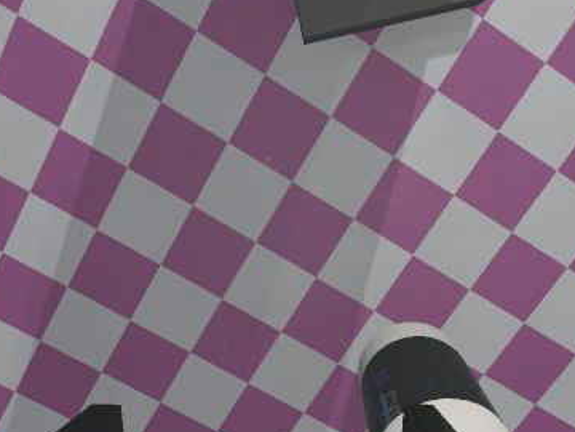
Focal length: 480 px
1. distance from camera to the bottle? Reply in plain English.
From where the picture was taken, the bottle is about 17.1 cm away.
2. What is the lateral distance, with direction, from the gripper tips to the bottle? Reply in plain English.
Relative to the jaws, the side-to-side position of the bottle is 5.8 cm right.
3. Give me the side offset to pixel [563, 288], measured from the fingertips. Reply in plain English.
Compared with the fingertips, pixel [563, 288] sits off to the side by 12.5 cm right.
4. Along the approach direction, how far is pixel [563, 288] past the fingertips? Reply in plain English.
The axial distance from the jaws to pixel [563, 288] is 11.1 cm.
